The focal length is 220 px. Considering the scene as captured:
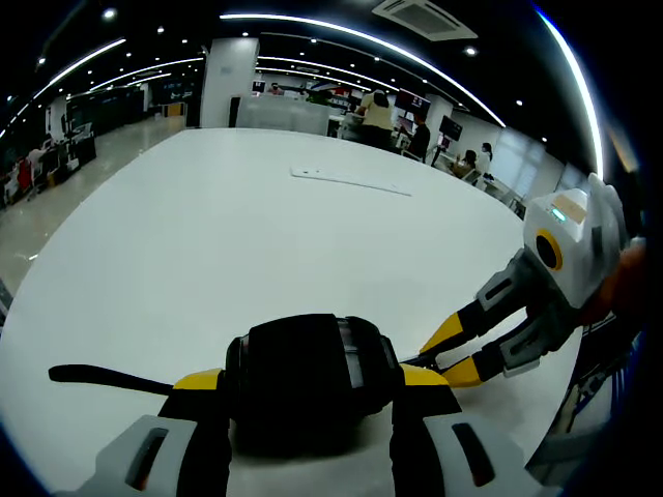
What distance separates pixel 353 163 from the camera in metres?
0.57

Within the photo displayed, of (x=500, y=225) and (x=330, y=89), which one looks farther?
(x=330, y=89)

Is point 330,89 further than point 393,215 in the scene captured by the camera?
Yes

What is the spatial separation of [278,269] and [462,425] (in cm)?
19.7

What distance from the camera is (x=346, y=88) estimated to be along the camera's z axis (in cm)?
496.1

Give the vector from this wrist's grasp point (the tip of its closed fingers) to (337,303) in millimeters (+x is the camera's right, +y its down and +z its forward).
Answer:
(12, -21, 83)

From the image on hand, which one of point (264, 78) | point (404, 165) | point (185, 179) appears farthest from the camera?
point (264, 78)

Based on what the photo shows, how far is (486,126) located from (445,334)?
24.315 feet

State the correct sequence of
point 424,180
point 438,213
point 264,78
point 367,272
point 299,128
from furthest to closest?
point 264,78 → point 299,128 → point 424,180 → point 438,213 → point 367,272

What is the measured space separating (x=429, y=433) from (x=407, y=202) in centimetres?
45.4

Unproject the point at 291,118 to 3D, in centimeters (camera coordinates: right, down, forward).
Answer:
(-14.3, -72.1, 91.7)

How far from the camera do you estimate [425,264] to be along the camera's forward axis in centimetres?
27.6

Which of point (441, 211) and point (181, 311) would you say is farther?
point (441, 211)

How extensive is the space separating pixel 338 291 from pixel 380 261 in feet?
0.26

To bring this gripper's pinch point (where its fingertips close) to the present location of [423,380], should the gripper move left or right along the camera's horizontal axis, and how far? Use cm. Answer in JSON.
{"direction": "right", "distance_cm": 4.4}

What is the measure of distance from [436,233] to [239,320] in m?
0.35

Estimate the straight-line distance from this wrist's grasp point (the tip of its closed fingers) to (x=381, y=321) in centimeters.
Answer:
9.5

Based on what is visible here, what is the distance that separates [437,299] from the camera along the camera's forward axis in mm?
230

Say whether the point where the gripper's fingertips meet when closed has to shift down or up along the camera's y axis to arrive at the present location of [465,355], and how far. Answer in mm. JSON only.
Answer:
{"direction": "down", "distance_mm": 37}

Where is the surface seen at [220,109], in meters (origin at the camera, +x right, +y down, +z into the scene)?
(-2.424, -3.732, 3.950)

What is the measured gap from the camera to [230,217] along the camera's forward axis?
0.27m

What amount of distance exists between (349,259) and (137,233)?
0.27 metres

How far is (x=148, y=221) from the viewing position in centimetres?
22.8

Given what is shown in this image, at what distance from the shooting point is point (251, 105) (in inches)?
34.17

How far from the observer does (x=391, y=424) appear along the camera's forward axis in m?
0.12

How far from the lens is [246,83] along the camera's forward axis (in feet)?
12.51

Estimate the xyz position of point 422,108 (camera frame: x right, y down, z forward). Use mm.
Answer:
(2131, -3247, 3383)
